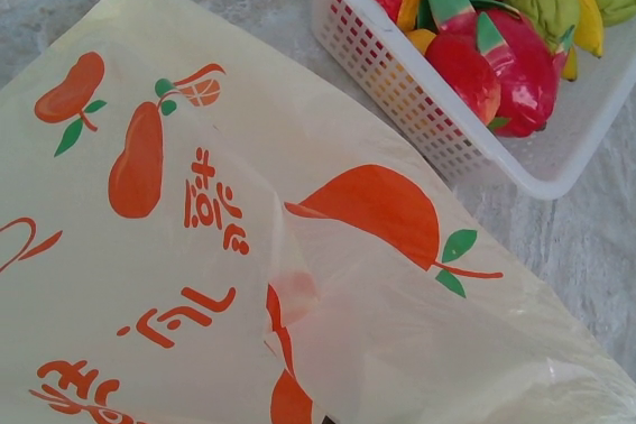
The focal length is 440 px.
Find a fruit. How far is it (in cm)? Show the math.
Position in the image: (462, 66)
Edges: (437, 36), (498, 106)
Size in the image = √((498 - 437)² + (106 - 36)²) = 93 px
Physical size ≈ 6.8 cm
Distance from the camera = focal length × physical size / size in the image = 440 × 6.8 / 93 = 32.2 cm
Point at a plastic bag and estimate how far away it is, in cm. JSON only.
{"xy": [434, 390], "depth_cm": 8.1}
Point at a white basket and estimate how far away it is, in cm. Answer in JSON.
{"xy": [544, 162], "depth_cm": 34.9}
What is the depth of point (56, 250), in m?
0.244
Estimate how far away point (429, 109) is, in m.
0.309
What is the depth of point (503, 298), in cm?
13.3
